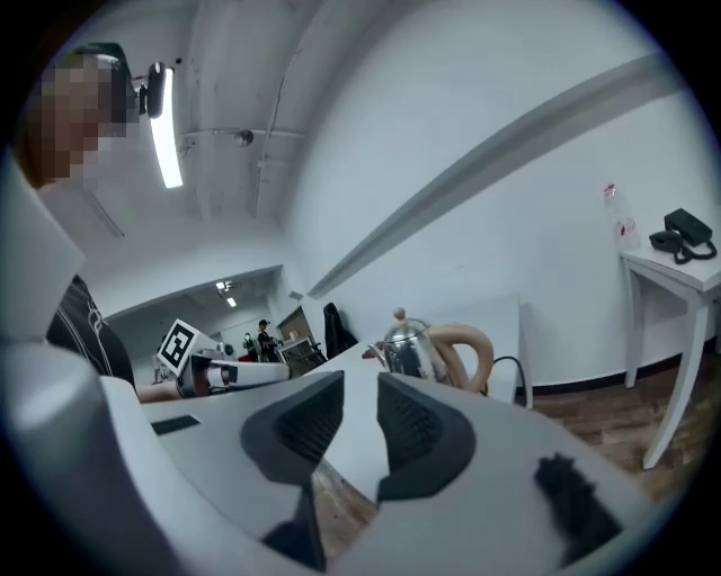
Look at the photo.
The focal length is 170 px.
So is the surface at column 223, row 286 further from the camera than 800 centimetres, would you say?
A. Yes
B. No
B

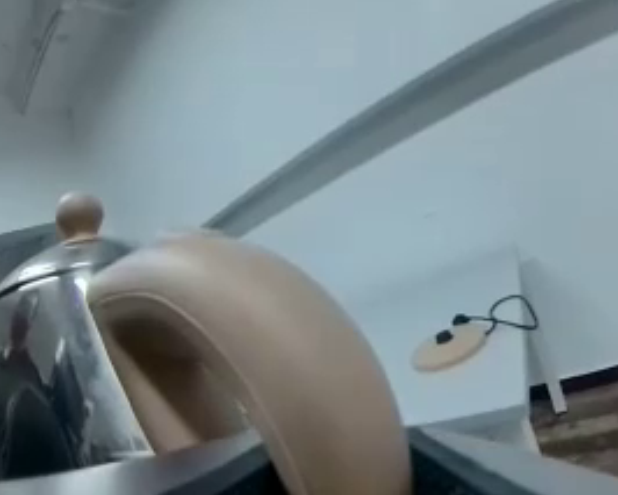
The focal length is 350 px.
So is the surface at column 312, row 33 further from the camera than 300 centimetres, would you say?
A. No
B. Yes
A

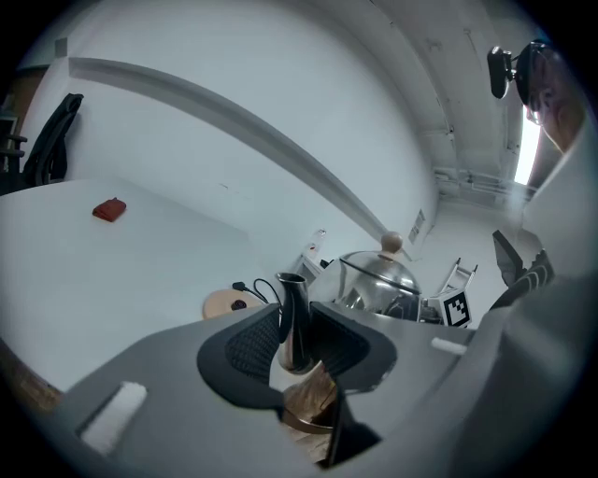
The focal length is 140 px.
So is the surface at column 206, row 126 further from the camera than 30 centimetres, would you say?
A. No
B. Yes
B

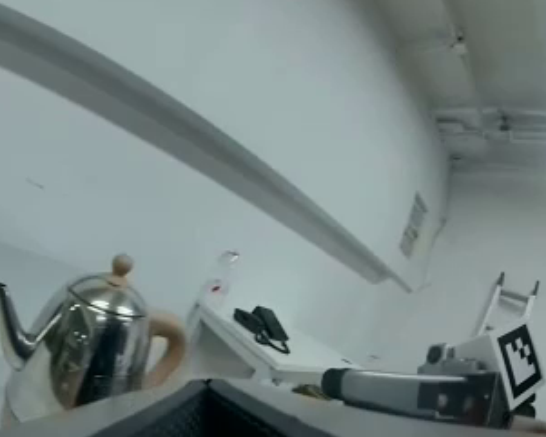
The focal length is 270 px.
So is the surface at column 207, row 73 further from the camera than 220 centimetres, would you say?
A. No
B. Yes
A

